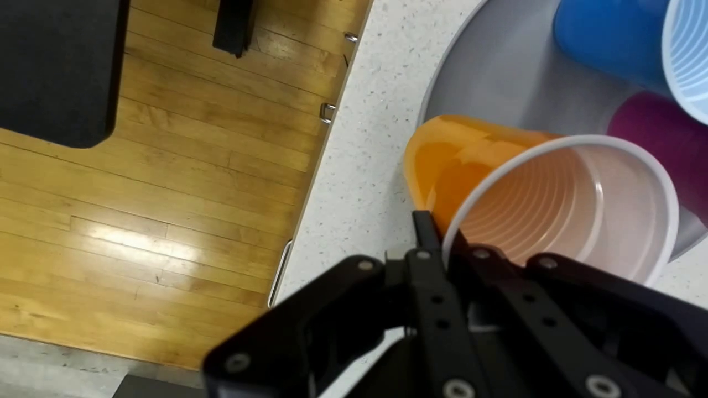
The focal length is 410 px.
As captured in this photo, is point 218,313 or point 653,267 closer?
point 653,267

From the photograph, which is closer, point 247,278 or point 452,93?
point 452,93

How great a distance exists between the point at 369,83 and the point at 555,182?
14.1 centimetres

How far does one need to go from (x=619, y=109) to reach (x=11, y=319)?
178.0 cm

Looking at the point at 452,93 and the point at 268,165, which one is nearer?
the point at 452,93

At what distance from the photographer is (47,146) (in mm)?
1128

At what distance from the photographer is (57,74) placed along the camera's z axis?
27.4 centimetres

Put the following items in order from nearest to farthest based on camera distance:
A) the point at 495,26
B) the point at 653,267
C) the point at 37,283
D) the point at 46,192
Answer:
the point at 653,267 → the point at 495,26 → the point at 46,192 → the point at 37,283

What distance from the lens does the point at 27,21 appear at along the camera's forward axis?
0.261 metres

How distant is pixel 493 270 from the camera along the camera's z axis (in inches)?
4.72

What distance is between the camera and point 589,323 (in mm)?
110

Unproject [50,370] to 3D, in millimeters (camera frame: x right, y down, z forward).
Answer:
(-1096, 613, 1453)

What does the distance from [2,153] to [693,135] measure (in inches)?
58.39

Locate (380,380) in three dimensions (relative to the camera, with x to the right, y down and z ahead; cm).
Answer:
(0.5, 3.7, 8.4)

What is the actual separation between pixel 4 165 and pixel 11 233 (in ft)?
0.732

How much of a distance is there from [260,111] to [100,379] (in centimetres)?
117.7

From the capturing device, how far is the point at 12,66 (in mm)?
271

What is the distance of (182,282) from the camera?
1.330 m

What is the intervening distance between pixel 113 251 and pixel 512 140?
1403 mm

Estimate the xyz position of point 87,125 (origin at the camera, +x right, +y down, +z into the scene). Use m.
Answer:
(-0.191, -0.053, 0.288)

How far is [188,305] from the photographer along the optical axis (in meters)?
1.369

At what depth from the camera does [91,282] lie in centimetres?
131.3

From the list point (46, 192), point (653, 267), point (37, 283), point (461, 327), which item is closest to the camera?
point (461, 327)
